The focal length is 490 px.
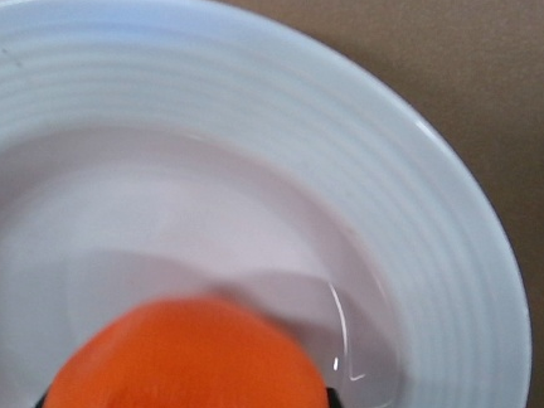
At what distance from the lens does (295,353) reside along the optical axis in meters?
0.130

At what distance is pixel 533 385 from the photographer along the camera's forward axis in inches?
6.64

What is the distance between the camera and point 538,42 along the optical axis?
132 millimetres

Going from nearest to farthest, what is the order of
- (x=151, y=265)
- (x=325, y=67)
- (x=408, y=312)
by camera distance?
1. (x=325, y=67)
2. (x=408, y=312)
3. (x=151, y=265)

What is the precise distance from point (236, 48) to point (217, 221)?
52mm

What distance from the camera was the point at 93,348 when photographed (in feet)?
0.395

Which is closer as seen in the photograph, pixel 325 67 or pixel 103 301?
pixel 325 67

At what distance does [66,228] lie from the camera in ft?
0.478

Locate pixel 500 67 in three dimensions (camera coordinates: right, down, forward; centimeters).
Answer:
(5.9, -3.5, 13.4)

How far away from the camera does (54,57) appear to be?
0.361 ft

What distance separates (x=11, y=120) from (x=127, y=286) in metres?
0.063

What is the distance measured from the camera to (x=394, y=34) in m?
0.133

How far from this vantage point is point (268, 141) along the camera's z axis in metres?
0.120

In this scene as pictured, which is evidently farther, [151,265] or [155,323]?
[151,265]

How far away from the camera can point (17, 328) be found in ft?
0.534

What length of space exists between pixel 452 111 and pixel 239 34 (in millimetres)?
65

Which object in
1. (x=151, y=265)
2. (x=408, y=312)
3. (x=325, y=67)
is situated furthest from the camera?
(x=151, y=265)

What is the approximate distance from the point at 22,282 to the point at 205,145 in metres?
0.080

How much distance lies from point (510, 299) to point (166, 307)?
0.087 metres

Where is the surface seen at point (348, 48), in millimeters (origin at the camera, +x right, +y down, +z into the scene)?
(20, -41, 135)

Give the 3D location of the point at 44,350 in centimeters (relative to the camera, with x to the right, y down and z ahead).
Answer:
(-8.3, 5.3, 16.7)

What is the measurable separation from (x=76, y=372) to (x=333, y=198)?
77mm
